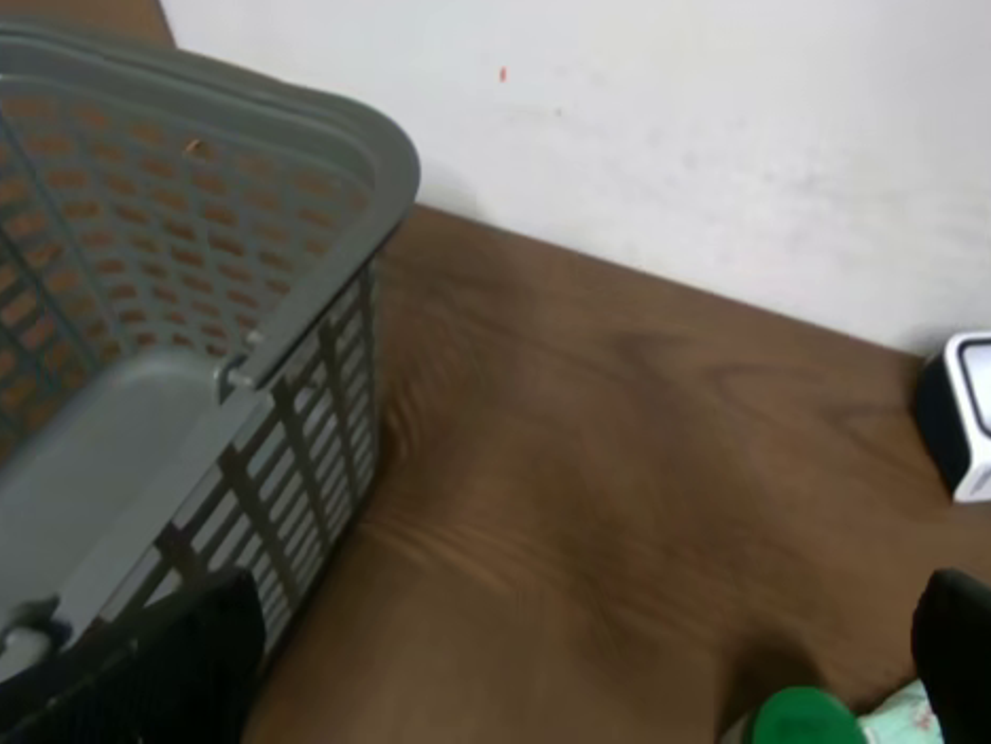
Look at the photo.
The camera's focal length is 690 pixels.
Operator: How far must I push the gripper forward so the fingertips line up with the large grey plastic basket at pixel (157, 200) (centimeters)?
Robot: 33.8
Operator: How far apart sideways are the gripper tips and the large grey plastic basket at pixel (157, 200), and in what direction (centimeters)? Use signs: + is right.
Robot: -25.5
